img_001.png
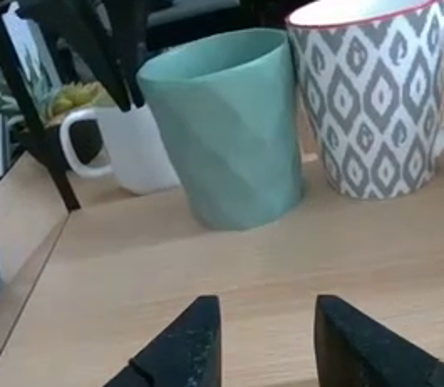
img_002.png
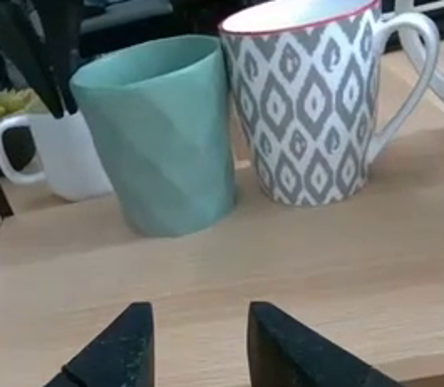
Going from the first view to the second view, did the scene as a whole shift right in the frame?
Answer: no
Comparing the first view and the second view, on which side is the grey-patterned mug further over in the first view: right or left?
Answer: right
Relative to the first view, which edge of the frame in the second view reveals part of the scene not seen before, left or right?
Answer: right
